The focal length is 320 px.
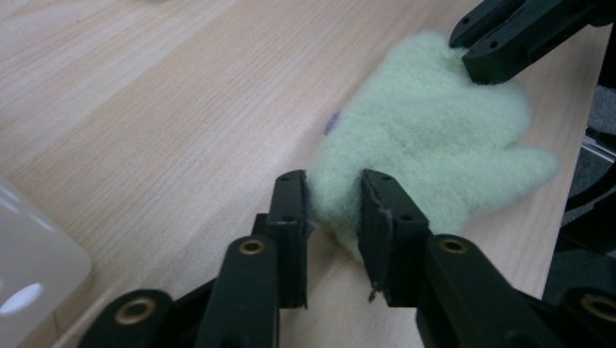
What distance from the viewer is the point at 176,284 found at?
0.108 m

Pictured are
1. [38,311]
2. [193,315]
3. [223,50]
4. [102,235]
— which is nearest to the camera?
[193,315]

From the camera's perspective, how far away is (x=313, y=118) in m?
0.145

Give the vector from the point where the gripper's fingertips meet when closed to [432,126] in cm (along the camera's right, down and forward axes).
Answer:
(3.6, -2.5, 0.2)

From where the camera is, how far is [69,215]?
0.372 feet

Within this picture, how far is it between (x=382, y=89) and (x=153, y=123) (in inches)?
3.76

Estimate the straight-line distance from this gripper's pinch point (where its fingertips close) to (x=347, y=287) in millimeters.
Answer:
34

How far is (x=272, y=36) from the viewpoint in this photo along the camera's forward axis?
163 millimetres

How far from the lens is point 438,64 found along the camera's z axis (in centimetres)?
13.6

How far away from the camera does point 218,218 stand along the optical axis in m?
0.120

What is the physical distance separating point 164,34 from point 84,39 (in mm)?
36

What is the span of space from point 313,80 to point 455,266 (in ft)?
0.381

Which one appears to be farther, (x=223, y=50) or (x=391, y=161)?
(x=223, y=50)

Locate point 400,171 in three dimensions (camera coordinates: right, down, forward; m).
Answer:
(0.029, -0.001, 0.099)

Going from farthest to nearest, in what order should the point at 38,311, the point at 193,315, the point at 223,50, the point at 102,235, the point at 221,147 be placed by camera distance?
the point at 223,50, the point at 221,147, the point at 102,235, the point at 38,311, the point at 193,315

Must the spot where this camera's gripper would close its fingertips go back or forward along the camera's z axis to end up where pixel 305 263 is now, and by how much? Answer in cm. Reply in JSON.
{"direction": "back", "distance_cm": 3.5}

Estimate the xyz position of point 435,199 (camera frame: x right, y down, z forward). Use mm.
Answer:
(39, 8, 96)

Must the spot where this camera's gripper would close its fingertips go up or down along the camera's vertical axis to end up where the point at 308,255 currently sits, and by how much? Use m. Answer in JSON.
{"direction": "down", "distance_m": 0.023}

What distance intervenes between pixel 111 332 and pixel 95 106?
115mm

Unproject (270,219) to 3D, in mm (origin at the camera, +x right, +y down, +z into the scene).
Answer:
(-9, 11, 74)

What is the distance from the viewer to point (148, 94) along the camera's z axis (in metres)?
0.139

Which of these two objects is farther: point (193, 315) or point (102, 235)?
point (102, 235)

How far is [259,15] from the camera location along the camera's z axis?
0.169m

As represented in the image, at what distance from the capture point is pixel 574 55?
18.6 cm

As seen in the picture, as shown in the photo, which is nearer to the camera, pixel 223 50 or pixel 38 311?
pixel 38 311

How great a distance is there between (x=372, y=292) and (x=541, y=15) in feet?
0.400

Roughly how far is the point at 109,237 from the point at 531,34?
176mm
